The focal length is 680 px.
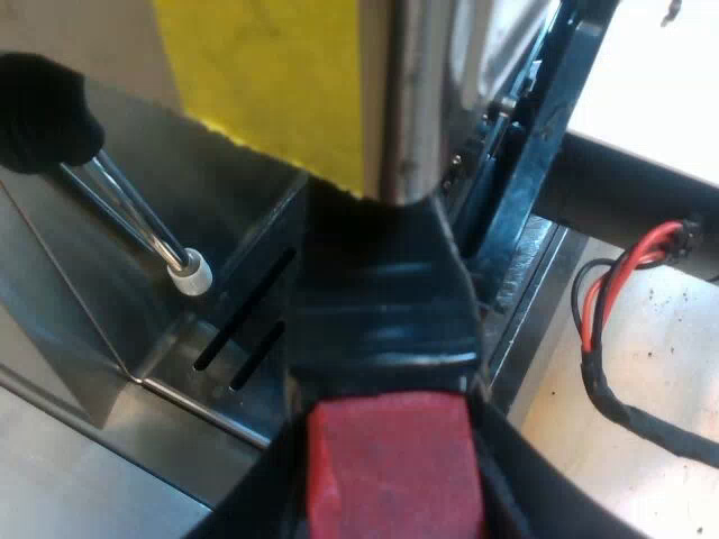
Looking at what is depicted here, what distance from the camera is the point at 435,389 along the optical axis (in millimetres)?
91

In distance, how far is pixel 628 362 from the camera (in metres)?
0.32

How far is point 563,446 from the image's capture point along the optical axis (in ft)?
0.98

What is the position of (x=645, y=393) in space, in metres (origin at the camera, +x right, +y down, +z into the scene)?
(0.126, 0.049, 0.314)

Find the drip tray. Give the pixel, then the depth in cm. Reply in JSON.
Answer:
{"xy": [253, 393], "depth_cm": 24.6}

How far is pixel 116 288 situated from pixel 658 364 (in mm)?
242

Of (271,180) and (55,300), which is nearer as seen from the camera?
(55,300)

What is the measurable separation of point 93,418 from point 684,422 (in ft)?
0.81

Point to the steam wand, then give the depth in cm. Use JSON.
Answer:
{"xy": [129, 213], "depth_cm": 20.9}

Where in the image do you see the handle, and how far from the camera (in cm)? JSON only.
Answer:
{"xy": [47, 118], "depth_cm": 14.7}

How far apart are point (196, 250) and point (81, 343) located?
1.88 inches

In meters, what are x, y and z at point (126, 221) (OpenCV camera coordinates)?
(-0.075, -0.020, 0.213)

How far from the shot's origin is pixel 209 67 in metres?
0.08

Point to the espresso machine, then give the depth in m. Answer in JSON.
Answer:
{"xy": [421, 101], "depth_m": 0.070}

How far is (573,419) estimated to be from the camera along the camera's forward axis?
305 millimetres

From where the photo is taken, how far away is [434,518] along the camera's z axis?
84 millimetres

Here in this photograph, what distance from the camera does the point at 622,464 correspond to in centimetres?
29.4

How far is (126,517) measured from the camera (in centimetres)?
22.7

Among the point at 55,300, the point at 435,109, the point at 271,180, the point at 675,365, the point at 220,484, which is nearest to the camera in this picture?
the point at 435,109

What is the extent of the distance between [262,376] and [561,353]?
15.0 centimetres

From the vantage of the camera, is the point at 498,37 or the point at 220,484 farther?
the point at 220,484
